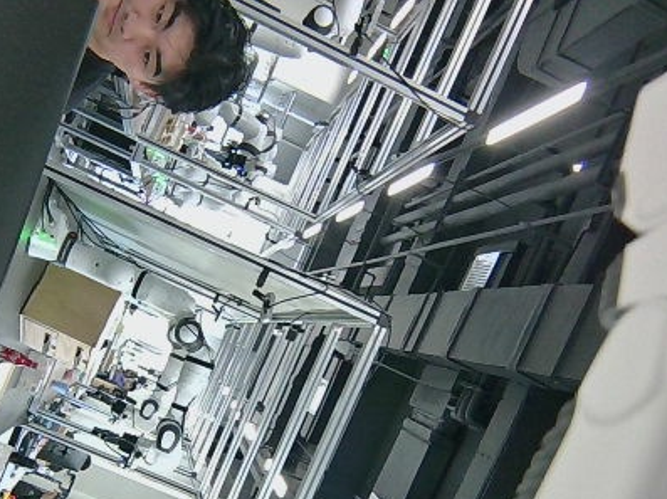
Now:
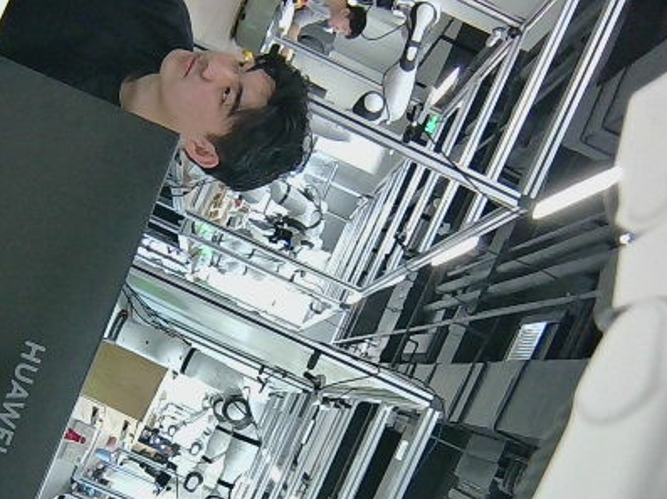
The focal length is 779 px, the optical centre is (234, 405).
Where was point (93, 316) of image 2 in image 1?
[17, 189]
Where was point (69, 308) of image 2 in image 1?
out of view
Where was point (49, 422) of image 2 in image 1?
out of view
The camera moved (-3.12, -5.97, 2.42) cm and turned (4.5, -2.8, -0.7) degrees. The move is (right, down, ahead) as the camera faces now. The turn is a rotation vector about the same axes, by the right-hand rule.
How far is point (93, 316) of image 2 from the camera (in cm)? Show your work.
Same point in image 1: (17, 189)
Lens distortion: small
Without the rotation = (17, 189) rotated by (-4.5, 2.8, 0.7) degrees = (63, 253)
Parallax in y = 253 - 316 = -63 px
Pixels from centre = 253 - 405 = -152 px
Depth = (focal length * move down - pixels from centre * move ahead) / parallax = (779 * (-5.97) - (-152) * 2.42) / (-63) = (-4650.63 - (-367.84)) / (-63) = -4282.79 / (-63) = 68.0 cm
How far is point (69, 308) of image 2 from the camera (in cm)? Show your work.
Same point in image 1: out of view, so can't triangulate
Depth by eye ≈ 68.1 cm
